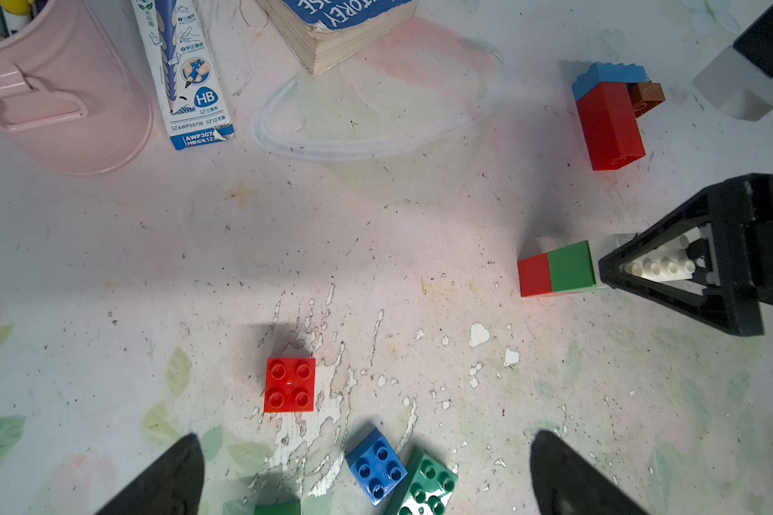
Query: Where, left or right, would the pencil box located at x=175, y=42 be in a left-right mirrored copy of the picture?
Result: Right.
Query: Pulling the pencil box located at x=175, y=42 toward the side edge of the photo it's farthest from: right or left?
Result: Right.
